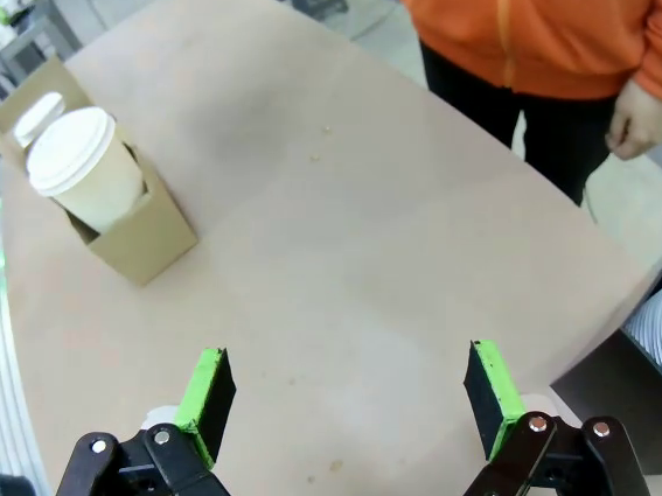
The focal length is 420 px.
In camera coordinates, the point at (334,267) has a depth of 38.9 centimetres.
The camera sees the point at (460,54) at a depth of 48.8 centimetres.
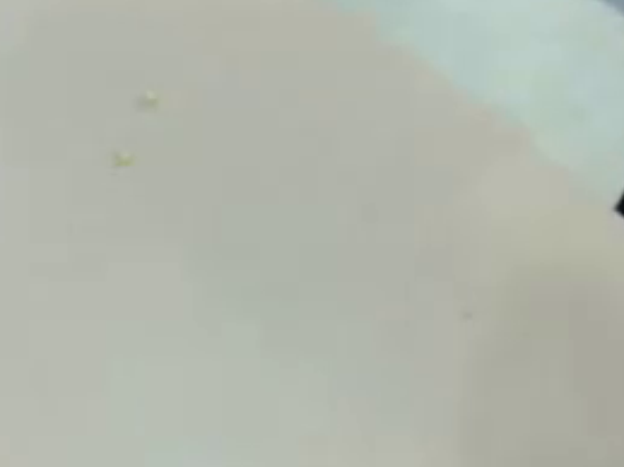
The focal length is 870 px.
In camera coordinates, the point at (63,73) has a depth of 50.2 centimetres.
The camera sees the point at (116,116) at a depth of 47.7 centimetres.
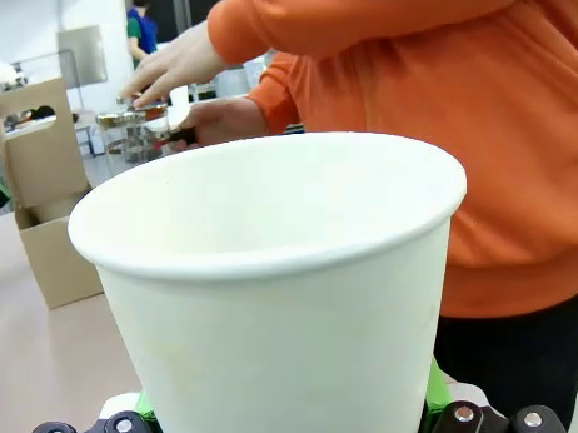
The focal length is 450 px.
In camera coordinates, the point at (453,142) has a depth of 30.8 centimetres.
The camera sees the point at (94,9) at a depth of 531.1 centimetres.
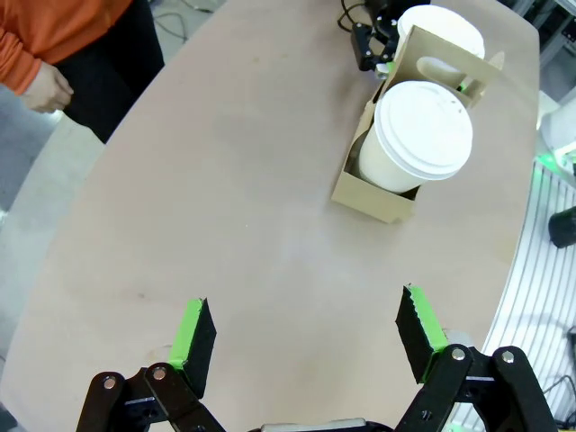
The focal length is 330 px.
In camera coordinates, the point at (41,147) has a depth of 144.3 centimetres.
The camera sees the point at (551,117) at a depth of 59.0 centimetres.
